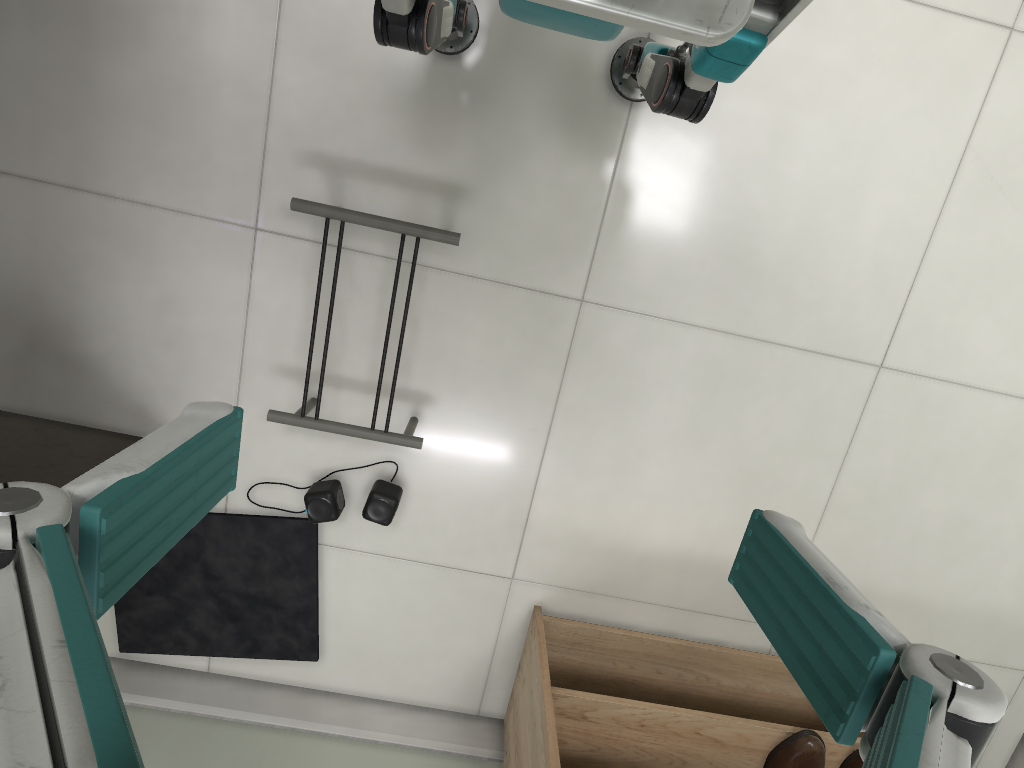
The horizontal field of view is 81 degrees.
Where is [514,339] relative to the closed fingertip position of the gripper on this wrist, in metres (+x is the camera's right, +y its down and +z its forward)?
(0.009, -0.116, 0.954)

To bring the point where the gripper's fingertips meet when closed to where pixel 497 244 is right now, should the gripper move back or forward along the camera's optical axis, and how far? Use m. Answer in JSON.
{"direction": "forward", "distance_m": 0.907}

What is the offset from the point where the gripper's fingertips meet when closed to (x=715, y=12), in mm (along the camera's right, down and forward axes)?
(172, -339, 321)

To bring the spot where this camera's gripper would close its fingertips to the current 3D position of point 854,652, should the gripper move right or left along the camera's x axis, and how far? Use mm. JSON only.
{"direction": "right", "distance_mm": 74}

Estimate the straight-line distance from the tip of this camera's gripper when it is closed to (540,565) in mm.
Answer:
1138

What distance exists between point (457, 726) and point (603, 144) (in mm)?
1232

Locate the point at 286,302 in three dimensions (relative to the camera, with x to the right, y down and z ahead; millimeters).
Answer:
(-415, -150, 1094)

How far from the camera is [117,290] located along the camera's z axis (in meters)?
1.080

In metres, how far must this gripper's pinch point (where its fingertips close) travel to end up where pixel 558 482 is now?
1.051

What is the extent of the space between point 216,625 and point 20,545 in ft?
4.503

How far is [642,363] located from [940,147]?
64.1cm

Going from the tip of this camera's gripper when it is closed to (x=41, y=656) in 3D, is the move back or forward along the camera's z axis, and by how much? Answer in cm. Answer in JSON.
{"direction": "back", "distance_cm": 9.4}

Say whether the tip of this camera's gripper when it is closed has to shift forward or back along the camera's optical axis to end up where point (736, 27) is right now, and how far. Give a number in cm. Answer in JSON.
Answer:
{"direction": "forward", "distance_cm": 32.5}

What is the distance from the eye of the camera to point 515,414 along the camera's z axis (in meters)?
1.162

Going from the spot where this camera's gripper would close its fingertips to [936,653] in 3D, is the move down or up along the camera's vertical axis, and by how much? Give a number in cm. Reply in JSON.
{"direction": "down", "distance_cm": 2.1}

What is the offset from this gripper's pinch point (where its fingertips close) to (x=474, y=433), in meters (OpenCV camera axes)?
(-0.070, 0.065, 1.001)

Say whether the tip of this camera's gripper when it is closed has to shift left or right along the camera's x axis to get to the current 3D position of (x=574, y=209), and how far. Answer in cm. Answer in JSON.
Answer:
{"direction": "right", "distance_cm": 11.6}

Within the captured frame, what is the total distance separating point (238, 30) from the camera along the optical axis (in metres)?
0.976

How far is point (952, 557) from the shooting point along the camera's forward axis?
1.272 meters

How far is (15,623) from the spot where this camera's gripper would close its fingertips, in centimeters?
10.8
